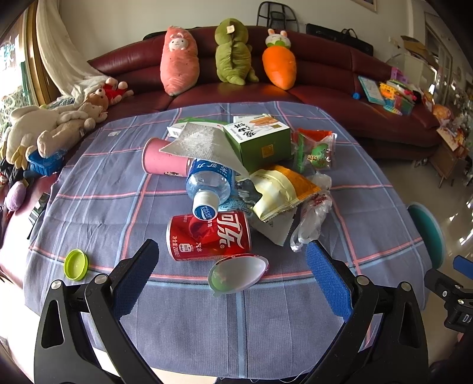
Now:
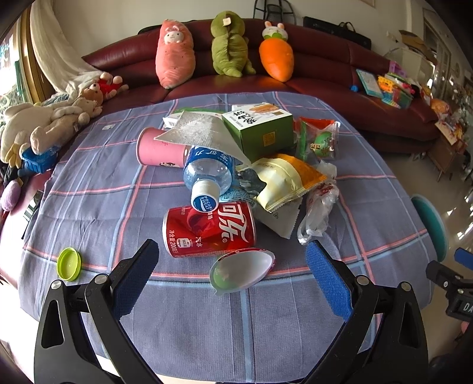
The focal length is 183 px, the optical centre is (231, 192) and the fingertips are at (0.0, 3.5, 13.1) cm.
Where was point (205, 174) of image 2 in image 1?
[206, 185]
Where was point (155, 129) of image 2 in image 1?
[159, 140]
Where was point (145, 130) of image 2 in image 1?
[150, 140]
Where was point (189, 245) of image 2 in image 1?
[190, 250]
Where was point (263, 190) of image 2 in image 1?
[259, 200]
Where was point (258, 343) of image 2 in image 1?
[251, 342]
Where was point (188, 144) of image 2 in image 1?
[190, 156]
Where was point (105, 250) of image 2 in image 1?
[112, 253]
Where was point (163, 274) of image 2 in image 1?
[165, 276]
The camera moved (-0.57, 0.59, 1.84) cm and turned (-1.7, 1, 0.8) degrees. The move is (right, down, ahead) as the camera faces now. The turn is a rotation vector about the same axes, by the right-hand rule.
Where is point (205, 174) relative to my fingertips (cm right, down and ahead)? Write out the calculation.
Same point in image 1: (206, 185)
Lens distortion: small
Corrected for the turn = (206, 185) rotated by (1.7, -1, -0.8) degrees = (203, 180)
Disparity in y = 180 - 174 = 6 px, too small to triangulate
Depth ≈ 20.5 cm
Right of the camera = (x - centre x) · depth / focal length = (205 - 231) · 20.5 / 183 = -2.9 cm
Down from the camera = (y - centre y) · depth / focal length = (174 - 192) · 20.5 / 183 = -2.0 cm
From the fingertips = (right, down, depth) - fingertips = (-2.9, -2.0, 20.5) - (0.0, 3.5, 13.1) = (-2.9, -5.5, 7.4) cm
Between the fingers? no
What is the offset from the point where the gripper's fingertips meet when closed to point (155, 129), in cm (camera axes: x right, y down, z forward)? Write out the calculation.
Same point in image 1: (159, 140)
Lens distortion: too large to triangulate
Depth ≈ 28.4 cm
Right of the camera ≈ -13.2 cm
Down from the camera ≈ -10.8 cm
From the fingertips = (right, down, depth) - fingertips = (-13.2, -10.8, 28.4) - (0.0, 3.5, 13.1) = (-13.2, -14.3, 15.3) cm
Between the fingers? no
